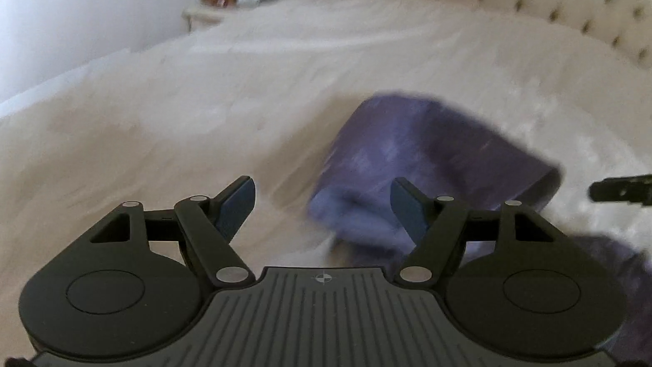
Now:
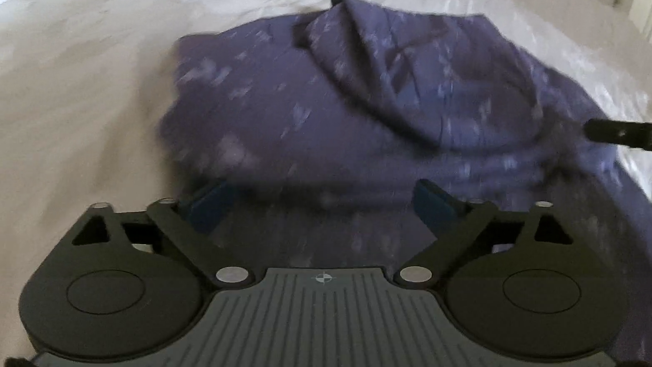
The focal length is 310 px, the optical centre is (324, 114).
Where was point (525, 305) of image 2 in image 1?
on the gripper
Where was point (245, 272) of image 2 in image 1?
on the gripper
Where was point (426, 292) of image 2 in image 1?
on the gripper
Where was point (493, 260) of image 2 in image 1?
on the gripper
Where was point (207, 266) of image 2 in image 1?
on the gripper
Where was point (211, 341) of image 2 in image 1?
on the gripper
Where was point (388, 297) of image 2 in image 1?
on the gripper
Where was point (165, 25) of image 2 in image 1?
hidden
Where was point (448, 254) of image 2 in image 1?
on the gripper
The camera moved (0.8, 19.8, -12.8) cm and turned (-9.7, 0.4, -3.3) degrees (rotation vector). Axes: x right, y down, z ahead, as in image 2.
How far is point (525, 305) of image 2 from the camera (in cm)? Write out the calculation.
In image 1: it moves with the camera, so can't triangulate
Depth ≈ 4.3 cm
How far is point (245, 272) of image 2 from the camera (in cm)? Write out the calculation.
In image 1: it moves with the camera, so can't triangulate
Depth ≈ 6.1 cm
